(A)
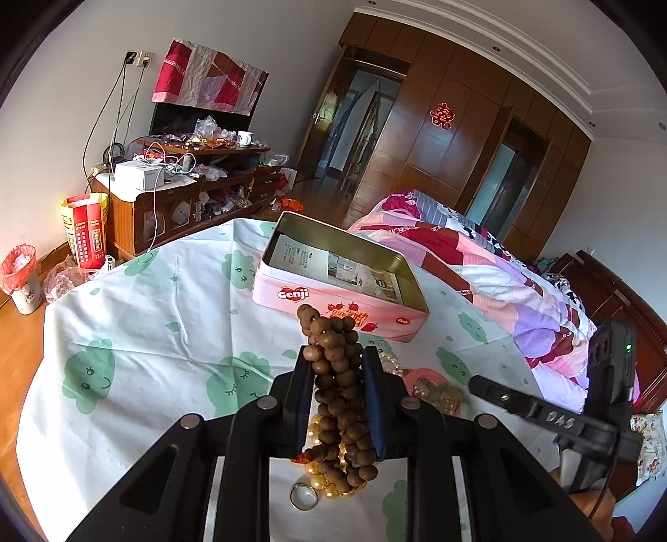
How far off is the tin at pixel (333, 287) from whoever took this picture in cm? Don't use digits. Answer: Twenty-five centimetres
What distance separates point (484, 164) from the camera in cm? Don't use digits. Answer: Two hundred twenty-eight centimetres
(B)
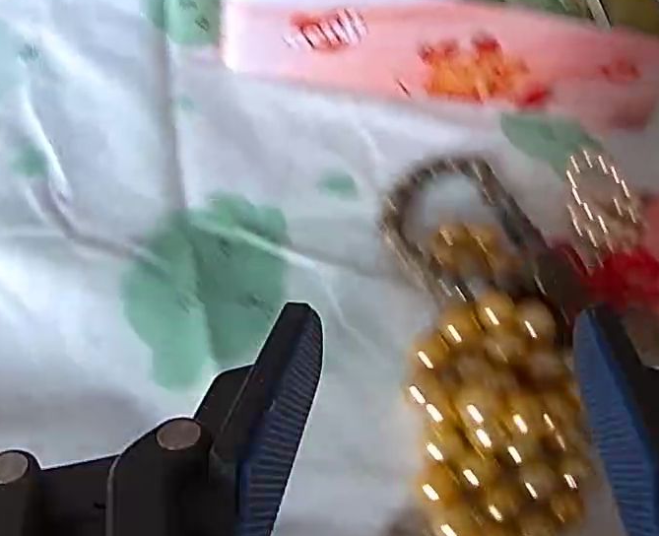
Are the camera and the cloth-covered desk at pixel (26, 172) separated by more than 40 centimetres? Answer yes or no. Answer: No
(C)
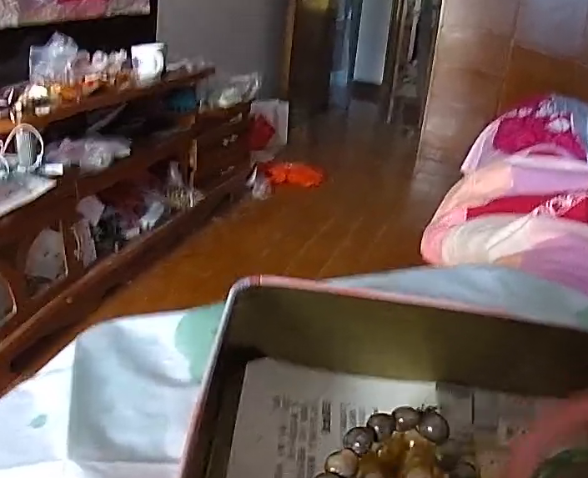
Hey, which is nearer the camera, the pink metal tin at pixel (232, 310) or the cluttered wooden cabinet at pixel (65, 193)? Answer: The pink metal tin
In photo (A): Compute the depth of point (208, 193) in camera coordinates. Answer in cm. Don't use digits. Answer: One hundred thirty-three centimetres
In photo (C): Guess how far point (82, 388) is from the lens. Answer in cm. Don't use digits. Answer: Eighteen centimetres
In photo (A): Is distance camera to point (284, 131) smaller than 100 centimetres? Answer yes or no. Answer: No
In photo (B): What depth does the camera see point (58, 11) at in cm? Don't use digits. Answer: Twenty-three centimetres
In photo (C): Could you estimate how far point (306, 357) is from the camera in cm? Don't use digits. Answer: Twenty centimetres
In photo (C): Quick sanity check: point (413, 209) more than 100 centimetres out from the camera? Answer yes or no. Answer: Yes
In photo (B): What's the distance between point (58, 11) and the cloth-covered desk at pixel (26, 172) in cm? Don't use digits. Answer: Ten centimetres
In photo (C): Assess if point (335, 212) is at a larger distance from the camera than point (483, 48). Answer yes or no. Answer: No
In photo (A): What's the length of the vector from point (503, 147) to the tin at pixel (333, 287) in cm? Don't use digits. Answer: Four hundred four centimetres
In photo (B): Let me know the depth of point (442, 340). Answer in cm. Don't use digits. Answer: Sixteen centimetres
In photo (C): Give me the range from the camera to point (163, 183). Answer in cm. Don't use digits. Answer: One hundred fifty-eight centimetres
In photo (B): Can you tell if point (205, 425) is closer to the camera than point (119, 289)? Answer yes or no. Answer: Yes
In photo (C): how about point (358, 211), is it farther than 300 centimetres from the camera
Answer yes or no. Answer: No
